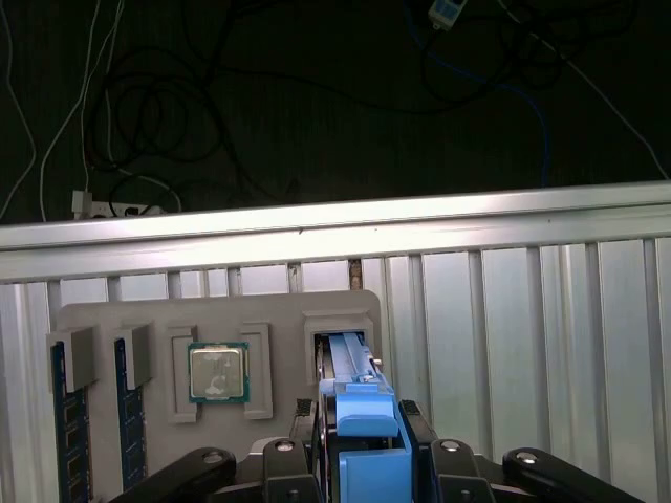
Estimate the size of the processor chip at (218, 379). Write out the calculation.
Actual span: about 3.6 cm
Opposite edges: (218, 343), (218, 400)
Apparent span = 400 - 343 = 57 px
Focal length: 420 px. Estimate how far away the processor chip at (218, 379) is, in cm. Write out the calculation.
Depth = focal length * actual span / apparent span = 420 * 3.6 / 57 = 26.5 cm
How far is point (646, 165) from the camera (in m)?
1.115
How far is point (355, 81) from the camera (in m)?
1.098
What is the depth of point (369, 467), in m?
0.111
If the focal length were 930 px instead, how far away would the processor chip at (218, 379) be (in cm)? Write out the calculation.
Depth = focal length * actual span / apparent span = 930 * 3.6 / 57 = 58.7 cm
